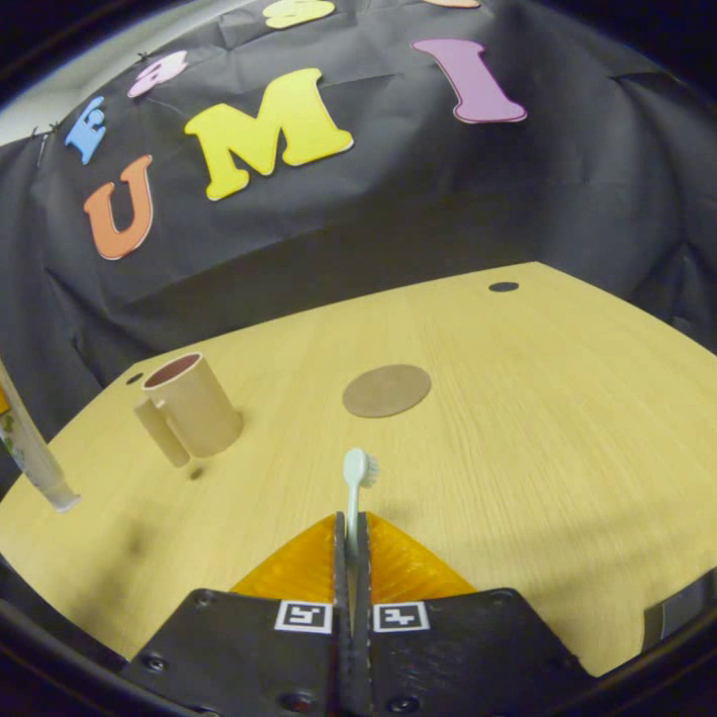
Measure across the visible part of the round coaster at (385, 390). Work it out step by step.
True span ~ 9.5 cm
Edges: (342, 402), (430, 380)
Span in pixels = sqrt((430 - 342)**2 + (402 - 380)**2) = 91 px
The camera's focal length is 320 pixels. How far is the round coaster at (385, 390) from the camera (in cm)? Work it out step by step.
Distance = focal length * true span / span in pixels = 320 * 9.5 / 91 = 33.4 cm
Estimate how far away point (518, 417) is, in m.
0.243
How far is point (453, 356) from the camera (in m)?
0.363
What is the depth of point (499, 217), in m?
0.519
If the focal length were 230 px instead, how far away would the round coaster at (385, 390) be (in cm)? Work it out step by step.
Distance = focal length * true span / span in pixels = 230 * 9.5 / 91 = 24.0 cm
